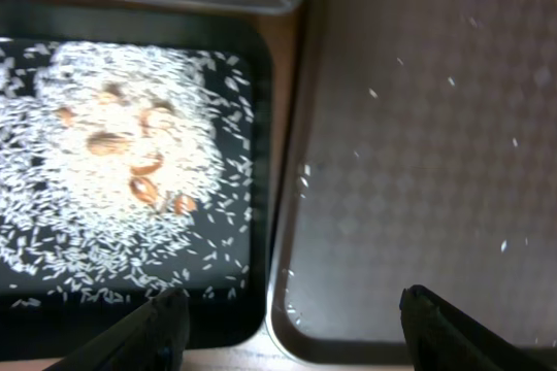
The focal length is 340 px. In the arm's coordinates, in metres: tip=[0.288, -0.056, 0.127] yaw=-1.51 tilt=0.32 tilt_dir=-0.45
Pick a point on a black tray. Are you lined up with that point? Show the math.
Black tray: pixel (40, 333)
Going straight down, the gripper lands at: (258, 202)
Error right in the picture: about -0.136 m
Error up in the picture: about -0.077 m
Picture right, in the arm's axes = (cos(yaw), sin(yaw)) = (cos(-1.51), sin(-1.51)) = (0.061, -0.998)
Picture up, in the arm's axes = (-sin(yaw), cos(yaw)) = (0.998, 0.061)
Move = error right * picture right + error up * picture up = -0.136 * (0.061, -0.998) + (-0.077) * (0.998, 0.061) = (-0.085, 0.131) m
Goal = tip + move = (0.288, -0.056) + (-0.085, 0.131) = (0.203, 0.075) m
Length of the move = sqrt((-0.085)^2 + 0.131^2) = 0.156 m
Lined up (within 0.02 m)? 0.156 >= 0.02, so no
